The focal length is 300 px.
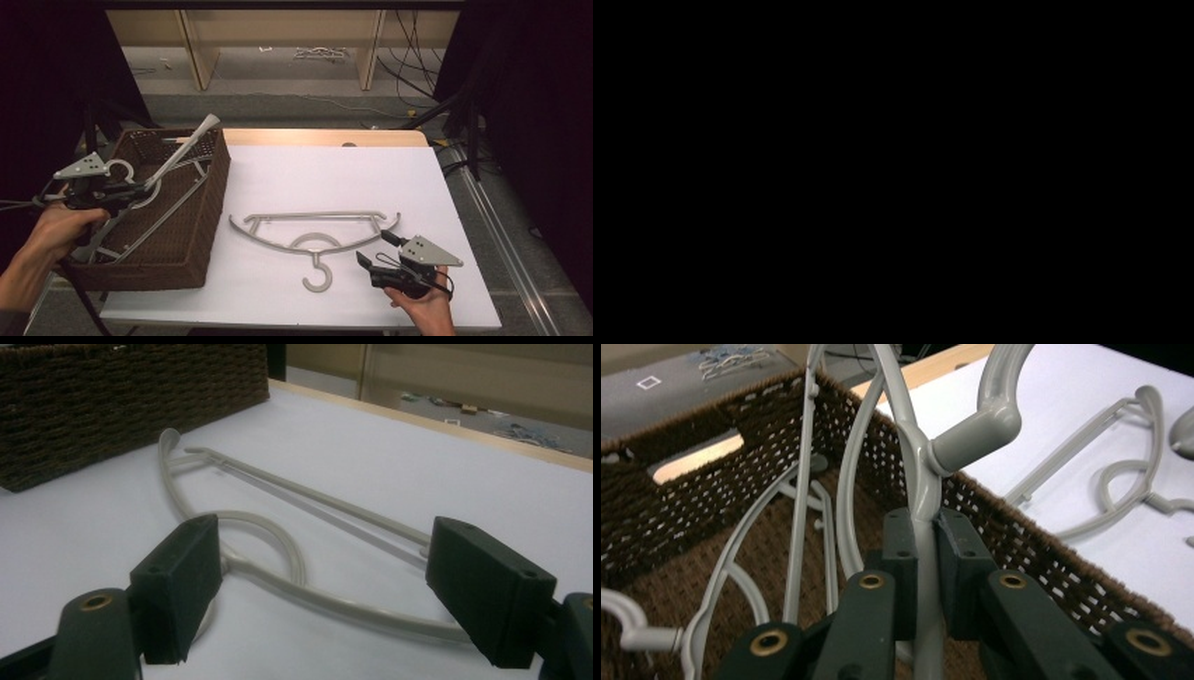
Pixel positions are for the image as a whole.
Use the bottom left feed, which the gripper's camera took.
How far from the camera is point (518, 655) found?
0.07m

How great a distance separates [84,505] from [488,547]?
0.33m

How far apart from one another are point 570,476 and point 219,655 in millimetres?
391

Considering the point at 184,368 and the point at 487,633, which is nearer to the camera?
the point at 487,633

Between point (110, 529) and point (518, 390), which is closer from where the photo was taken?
point (110, 529)

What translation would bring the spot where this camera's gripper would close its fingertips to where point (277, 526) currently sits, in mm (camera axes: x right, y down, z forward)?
(-24, 3, 147)

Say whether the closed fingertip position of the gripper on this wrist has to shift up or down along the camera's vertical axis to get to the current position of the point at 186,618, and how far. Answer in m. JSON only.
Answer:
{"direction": "down", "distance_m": 0.018}

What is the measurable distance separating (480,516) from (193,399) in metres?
0.37

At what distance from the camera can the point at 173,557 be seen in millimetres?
72

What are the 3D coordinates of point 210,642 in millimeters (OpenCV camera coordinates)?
(-52, 79, 184)

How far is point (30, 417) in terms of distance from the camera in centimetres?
29.3

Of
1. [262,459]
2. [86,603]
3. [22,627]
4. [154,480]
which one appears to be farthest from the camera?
[262,459]

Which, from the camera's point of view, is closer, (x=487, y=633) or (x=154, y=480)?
(x=487, y=633)

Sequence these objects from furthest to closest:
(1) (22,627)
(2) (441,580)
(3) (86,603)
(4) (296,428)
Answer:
(4) (296,428) → (1) (22,627) → (2) (441,580) → (3) (86,603)

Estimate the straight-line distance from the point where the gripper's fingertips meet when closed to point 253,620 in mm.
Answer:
109

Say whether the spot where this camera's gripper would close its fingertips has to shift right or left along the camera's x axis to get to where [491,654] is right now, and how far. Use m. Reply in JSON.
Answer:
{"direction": "right", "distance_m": 0.040}

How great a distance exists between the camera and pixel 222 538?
0.26 metres

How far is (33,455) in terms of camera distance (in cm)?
30.5

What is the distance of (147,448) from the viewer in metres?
0.38

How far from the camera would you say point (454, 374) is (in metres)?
1.42

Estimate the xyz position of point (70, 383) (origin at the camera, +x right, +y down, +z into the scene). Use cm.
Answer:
(-22.8, -13.1, 30.6)

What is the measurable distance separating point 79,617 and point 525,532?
311 millimetres

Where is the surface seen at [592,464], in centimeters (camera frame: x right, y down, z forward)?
(38.1, -6.2, 38.7)

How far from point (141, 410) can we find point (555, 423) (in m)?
1.62

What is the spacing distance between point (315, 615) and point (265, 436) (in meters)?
0.27

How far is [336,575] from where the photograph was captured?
0.22 metres

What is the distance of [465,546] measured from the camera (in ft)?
0.28
